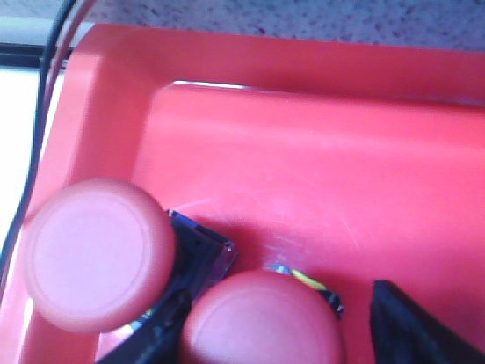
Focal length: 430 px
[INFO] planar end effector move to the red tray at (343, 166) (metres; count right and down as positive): (0.024, -0.020)
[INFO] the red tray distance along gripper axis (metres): 0.080
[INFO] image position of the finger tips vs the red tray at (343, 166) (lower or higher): lower
